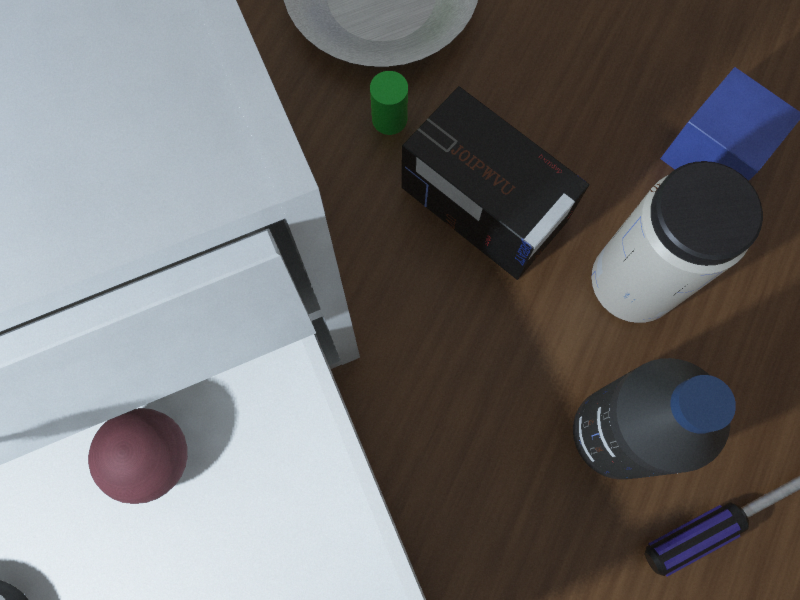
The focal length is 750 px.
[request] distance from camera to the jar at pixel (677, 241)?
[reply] 43.7cm.
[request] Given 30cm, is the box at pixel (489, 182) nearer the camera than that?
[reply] No.
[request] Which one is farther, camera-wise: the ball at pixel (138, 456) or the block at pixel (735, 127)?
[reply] The block.
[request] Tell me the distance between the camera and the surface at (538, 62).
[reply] 63.9cm.
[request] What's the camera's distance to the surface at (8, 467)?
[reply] 52.9cm.
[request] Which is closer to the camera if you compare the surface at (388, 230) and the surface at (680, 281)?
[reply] The surface at (680, 281).
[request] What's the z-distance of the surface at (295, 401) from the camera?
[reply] 54.3cm.
